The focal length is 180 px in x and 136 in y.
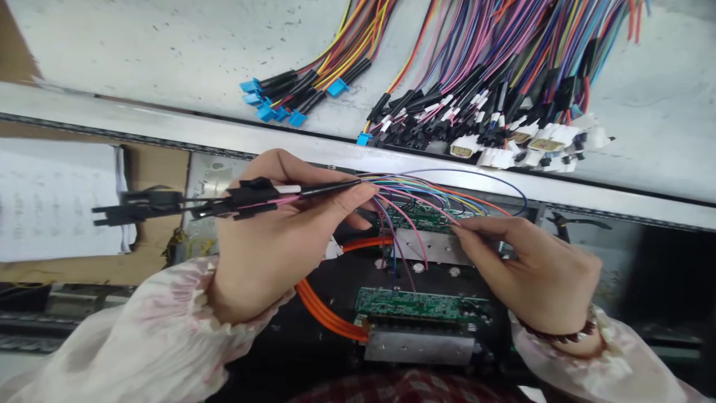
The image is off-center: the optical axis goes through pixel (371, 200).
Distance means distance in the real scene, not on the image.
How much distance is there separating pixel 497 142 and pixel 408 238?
166 millimetres

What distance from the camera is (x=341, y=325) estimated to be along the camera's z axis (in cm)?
18.1

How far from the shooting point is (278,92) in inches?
7.94

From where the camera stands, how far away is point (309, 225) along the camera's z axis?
0.098 m

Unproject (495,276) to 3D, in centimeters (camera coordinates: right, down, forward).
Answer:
(9.7, 7.9, 13.7)

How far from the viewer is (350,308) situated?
0.202m

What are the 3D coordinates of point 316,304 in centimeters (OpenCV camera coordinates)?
(-5.6, 14.0, 17.7)

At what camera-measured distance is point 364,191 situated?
11.7cm

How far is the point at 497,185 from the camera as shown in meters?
0.210

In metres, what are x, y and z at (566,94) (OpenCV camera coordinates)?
(0.199, -0.142, 0.179)

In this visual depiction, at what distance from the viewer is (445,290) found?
8.28 inches

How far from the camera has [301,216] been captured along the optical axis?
4.08 inches

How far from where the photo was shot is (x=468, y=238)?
153 millimetres

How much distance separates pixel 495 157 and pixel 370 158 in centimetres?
14.1
